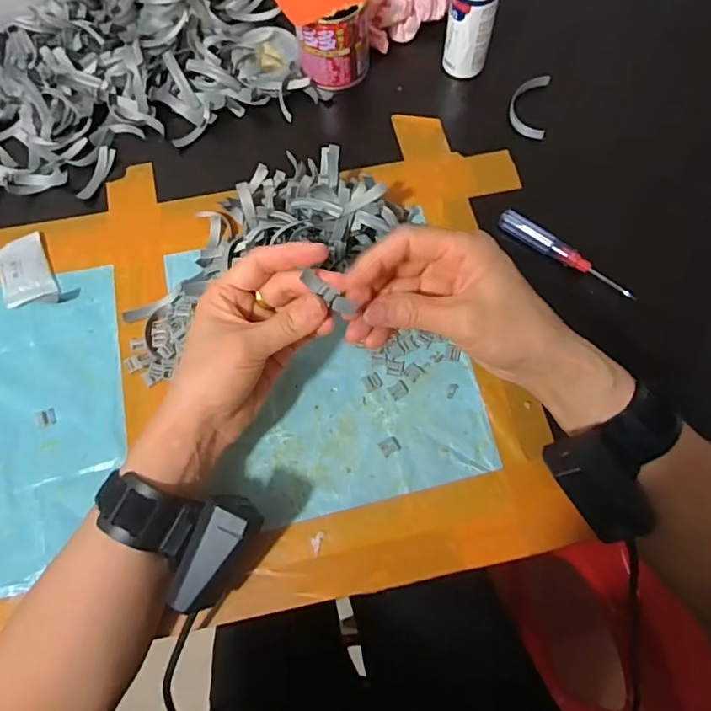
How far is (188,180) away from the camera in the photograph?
48.8cm

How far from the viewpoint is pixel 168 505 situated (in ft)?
1.049

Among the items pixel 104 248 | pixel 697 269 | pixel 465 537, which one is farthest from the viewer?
pixel 697 269

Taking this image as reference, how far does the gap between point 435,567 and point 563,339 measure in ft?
0.561

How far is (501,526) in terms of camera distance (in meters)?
0.363

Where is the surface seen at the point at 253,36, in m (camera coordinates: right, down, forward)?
(-0.098, -0.307, 0.515)

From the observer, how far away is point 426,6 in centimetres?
50.6

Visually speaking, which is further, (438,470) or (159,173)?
(159,173)

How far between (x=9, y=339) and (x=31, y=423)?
7.6 centimetres

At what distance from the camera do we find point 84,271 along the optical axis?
17.63 inches

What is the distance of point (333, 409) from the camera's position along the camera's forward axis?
0.400 meters

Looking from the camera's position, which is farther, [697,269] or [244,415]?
[697,269]

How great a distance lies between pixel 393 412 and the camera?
0.397 metres

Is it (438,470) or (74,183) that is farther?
(74,183)

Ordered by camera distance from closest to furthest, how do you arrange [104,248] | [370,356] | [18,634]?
[18,634], [370,356], [104,248]

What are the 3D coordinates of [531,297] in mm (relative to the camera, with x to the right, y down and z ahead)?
(99, -32, 301)

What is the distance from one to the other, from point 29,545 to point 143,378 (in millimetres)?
136

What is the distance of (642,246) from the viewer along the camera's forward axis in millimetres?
742

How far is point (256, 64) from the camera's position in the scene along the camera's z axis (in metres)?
0.498

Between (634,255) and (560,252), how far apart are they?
0.399 m

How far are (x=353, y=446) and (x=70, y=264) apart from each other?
0.929 ft

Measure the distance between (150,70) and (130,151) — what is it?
0.079 metres

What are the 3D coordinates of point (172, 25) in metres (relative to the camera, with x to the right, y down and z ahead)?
(-0.172, -0.309, 0.502)
